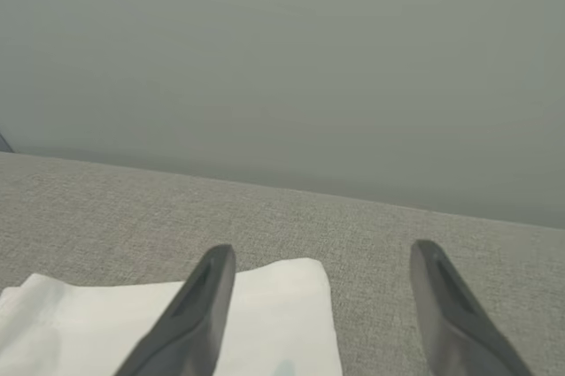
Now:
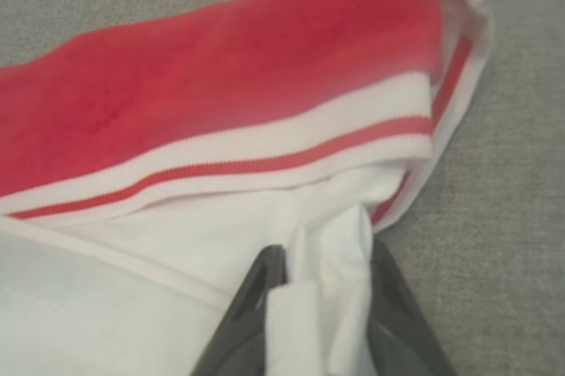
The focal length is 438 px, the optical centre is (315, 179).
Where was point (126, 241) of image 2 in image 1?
out of view
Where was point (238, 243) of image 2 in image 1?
out of view
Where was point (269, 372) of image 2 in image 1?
moved
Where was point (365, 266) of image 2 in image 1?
moved
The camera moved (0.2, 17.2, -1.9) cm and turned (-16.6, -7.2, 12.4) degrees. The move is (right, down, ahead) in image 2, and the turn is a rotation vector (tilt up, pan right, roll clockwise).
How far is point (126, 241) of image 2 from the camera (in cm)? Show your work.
Match in image 1: out of view, so can't triangulate
Depth by eye ≈ 10.2 cm
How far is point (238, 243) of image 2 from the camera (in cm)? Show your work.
Match in image 1: out of view, so can't triangulate
Depth by eye ≈ 9.4 cm
